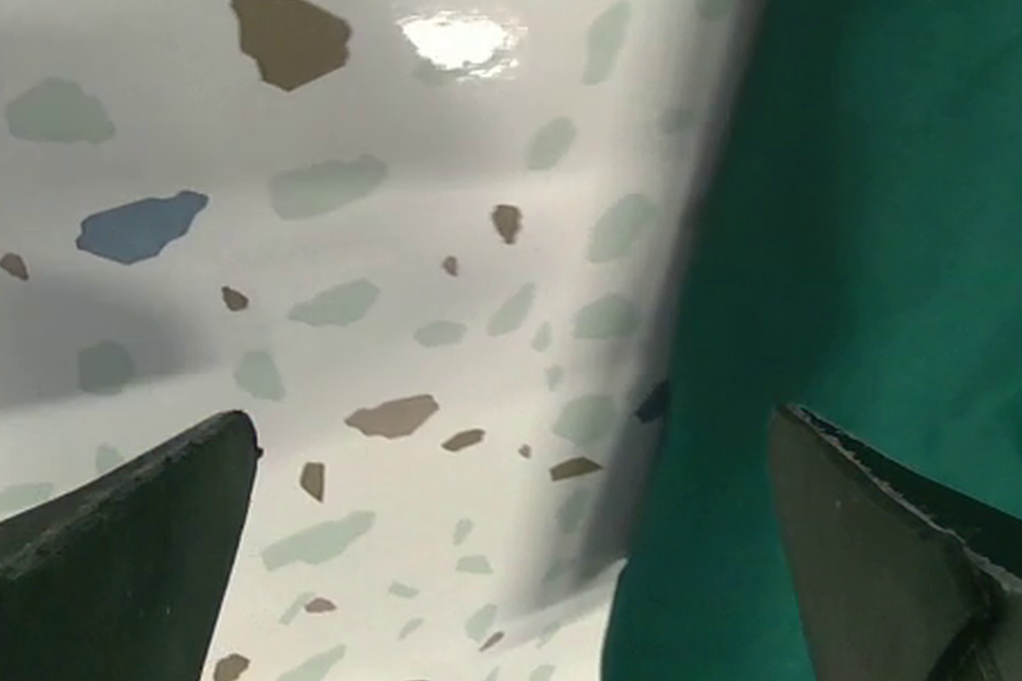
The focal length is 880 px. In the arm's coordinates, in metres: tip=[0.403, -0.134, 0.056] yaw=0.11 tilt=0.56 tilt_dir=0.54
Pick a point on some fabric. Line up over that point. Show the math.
Fabric: pixel (984, 244)
Where the gripper would land: (419, 293)
Error right in the image ~ 0.102 m
Error up in the image ~ 0.009 m
Image right, in the arm's axes = (cos(yaw), sin(yaw)) = (cos(0.11), sin(0.11)) = (0.994, 0.110)
Image up, in the arm's axes = (-sin(yaw), cos(yaw)) = (-0.110, 0.994)
Move = error right * image right + error up * image up = 0.102 * (0.994, 0.110) + 0.009 * (-0.110, 0.994) = (0.100, 0.020) m
Goal = tip + move = (0.403, -0.134) + (0.100, 0.020) = (0.503, -0.114) m
Distance to move = sqrt(0.100**2 + 0.020**2) = 0.102 m
Lined up to begin with (within 0.02 m)? 0.102 >= 0.02, so no
